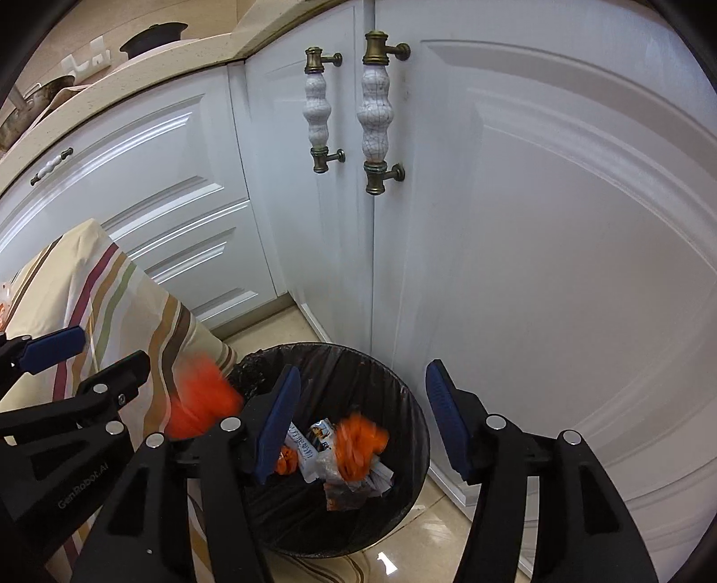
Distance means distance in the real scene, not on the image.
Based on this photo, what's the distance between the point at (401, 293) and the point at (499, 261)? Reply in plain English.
Around 0.123 m, point to point.

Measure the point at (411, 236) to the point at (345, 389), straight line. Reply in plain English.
Just about 0.234 m.

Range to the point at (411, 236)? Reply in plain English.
Around 0.214 m.

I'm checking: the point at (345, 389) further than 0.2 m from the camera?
yep

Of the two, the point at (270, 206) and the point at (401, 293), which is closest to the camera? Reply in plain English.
The point at (401, 293), it seems.

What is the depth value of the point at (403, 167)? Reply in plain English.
0.183 m or so.

